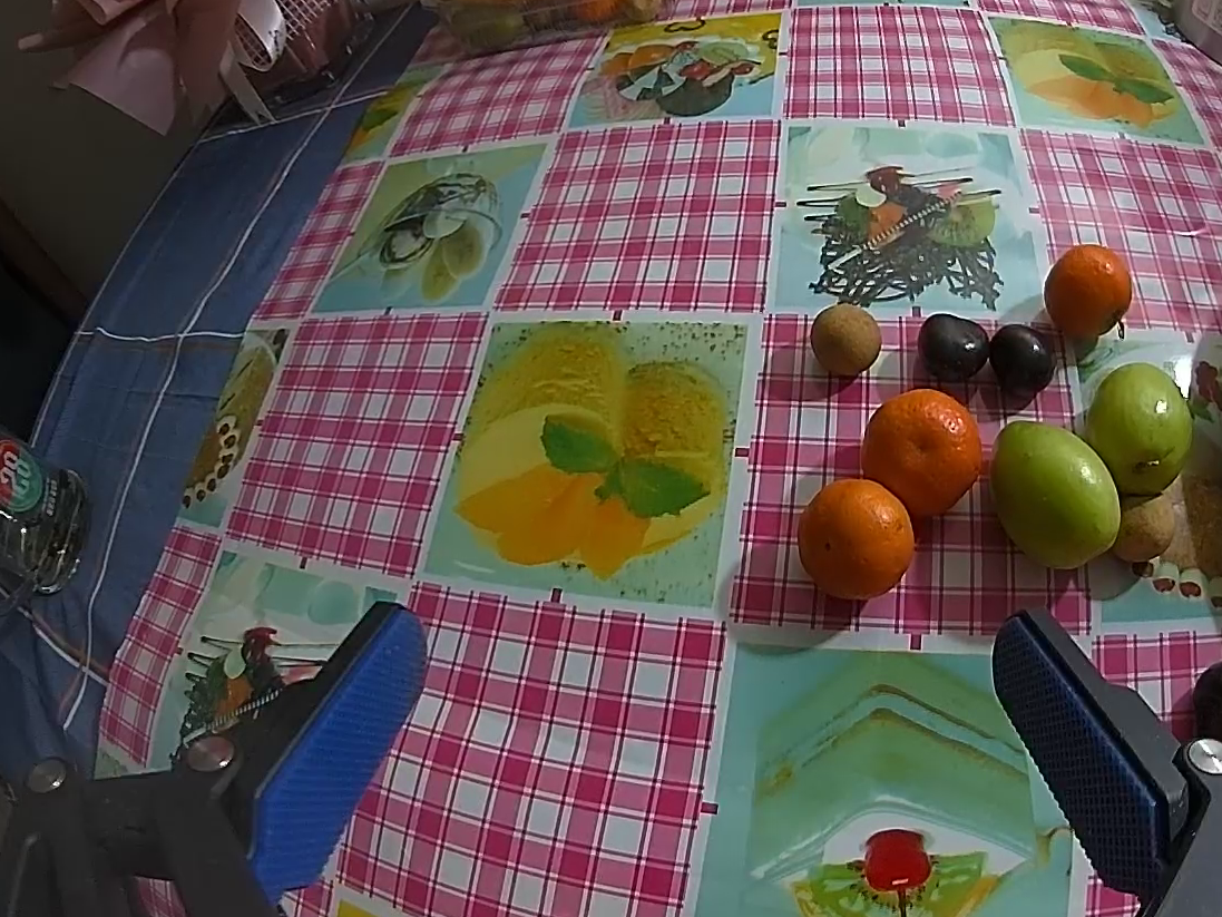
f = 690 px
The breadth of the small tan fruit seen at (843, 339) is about 0.026 m.
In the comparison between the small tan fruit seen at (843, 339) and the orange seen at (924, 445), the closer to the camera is the orange.
